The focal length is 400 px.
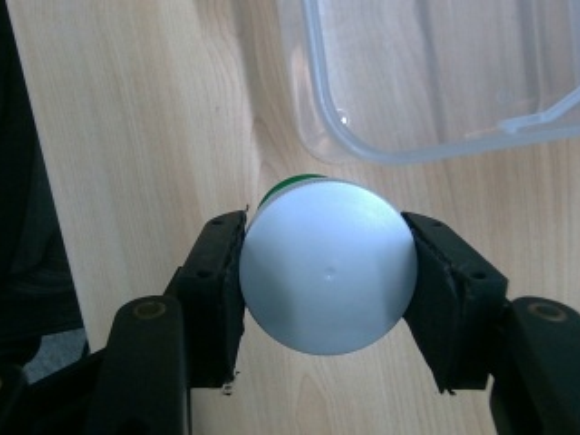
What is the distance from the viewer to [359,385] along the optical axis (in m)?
0.278

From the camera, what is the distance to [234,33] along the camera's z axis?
0.251 metres

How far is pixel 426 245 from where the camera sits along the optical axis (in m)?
0.085

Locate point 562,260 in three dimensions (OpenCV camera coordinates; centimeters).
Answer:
(20.3, 3.2, 29.2)

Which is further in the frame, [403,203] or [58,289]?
[58,289]

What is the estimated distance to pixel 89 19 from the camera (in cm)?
24.0

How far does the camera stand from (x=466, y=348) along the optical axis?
7.2cm

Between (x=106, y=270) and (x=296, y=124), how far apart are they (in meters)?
0.156

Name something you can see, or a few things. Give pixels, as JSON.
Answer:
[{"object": "green band", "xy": [289, 182]}]

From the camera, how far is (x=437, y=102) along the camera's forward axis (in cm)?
27.1

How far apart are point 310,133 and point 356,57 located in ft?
0.194

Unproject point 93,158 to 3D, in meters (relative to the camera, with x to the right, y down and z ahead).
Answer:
(-0.123, -0.037, 0.246)

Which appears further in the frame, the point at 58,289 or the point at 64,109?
the point at 58,289

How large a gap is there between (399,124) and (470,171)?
6.2 centimetres

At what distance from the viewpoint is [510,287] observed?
28.8cm

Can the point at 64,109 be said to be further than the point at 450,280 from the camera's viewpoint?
Yes

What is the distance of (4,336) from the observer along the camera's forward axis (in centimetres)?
39.9

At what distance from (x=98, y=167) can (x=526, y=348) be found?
249 mm
